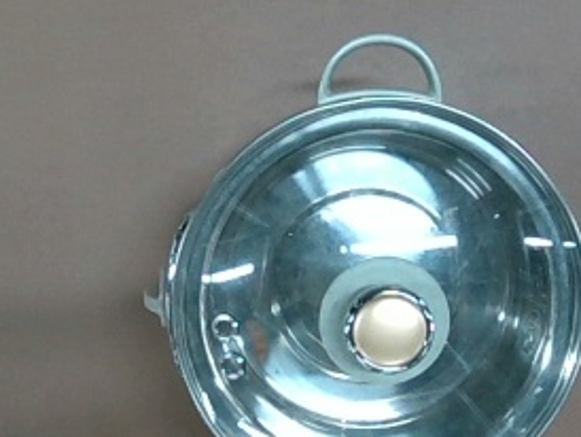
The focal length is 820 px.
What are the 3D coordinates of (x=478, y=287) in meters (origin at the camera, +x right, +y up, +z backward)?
(0.131, -0.048, -0.566)

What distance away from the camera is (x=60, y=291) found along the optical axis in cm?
60.1

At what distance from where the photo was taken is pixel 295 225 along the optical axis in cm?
55.9

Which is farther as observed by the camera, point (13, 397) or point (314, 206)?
point (13, 397)

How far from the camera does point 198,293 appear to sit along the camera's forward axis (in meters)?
0.478

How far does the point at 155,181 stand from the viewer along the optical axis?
1.956 ft

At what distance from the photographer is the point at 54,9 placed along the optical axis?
591mm

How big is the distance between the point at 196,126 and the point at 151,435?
9.07 inches

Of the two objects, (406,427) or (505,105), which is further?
(505,105)

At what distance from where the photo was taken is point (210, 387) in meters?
0.470

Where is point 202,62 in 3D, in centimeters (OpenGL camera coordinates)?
(-6.1, 10.8, -59.2)

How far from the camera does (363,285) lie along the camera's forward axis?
42.9 centimetres

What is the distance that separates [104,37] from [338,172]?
0.629 ft

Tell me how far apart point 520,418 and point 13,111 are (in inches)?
15.86

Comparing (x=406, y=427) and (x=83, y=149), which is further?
(x=83, y=149)

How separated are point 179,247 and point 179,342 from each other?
0.181 feet

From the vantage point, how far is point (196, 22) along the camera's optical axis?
590mm
